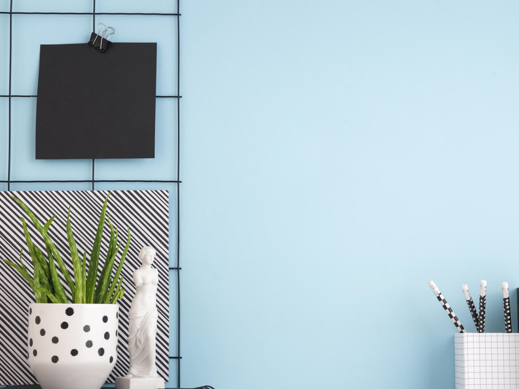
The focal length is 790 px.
nearer to lens (the black paper note / the white plant pot at [72, 345]): white plant pot
width of the black paper note in scene (cm): 17
the white plant pot at [72, 345] measured width (cm): 11
the white grid pencil holder at [493, 375] ↔ the white venus de milo statue at [143, 328] distance (cm): 42
